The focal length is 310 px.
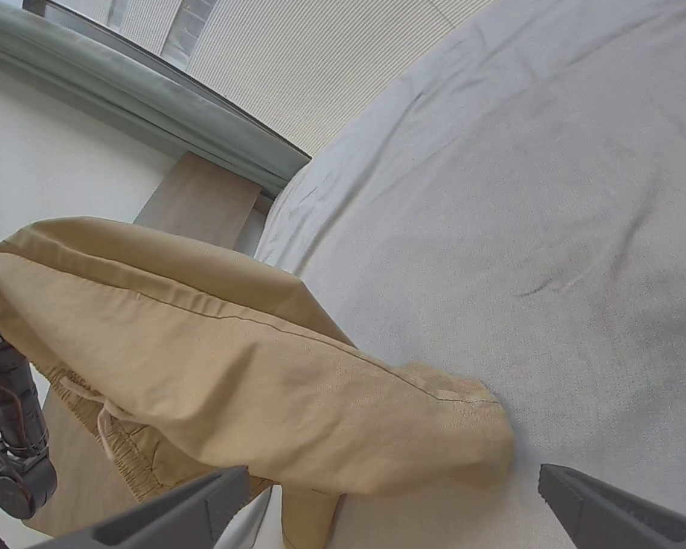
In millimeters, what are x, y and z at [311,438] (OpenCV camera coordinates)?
(-19, 86, 153)

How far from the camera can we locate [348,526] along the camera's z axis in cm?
26.5

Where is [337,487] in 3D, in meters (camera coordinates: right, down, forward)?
(-0.006, 0.110, 0.142)

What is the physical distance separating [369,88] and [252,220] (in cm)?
79.0

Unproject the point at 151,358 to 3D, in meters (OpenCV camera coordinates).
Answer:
(-0.123, 0.050, 0.181)

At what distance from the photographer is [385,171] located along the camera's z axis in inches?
23.35

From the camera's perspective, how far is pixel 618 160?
20.2 cm

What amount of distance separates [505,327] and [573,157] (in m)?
0.18

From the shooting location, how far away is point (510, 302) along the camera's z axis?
239 mm

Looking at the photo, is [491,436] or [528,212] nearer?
[491,436]

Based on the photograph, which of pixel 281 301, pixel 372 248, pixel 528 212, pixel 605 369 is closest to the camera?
pixel 605 369

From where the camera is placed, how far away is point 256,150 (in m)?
1.31

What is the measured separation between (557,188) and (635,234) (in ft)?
0.32

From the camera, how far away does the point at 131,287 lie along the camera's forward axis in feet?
0.68

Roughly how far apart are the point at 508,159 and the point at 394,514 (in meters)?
0.39

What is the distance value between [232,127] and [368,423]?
1362 millimetres

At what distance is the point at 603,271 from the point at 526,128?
0.751ft

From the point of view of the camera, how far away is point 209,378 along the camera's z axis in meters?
0.18

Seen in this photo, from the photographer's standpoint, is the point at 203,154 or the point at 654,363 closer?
the point at 654,363

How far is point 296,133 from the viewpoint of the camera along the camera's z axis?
54.14 inches

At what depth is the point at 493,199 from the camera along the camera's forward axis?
0.32 meters

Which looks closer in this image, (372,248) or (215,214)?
(372,248)

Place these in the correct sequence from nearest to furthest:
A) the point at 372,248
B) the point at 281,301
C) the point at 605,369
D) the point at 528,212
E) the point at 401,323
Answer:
1. the point at 605,369
2. the point at 281,301
3. the point at 528,212
4. the point at 401,323
5. the point at 372,248
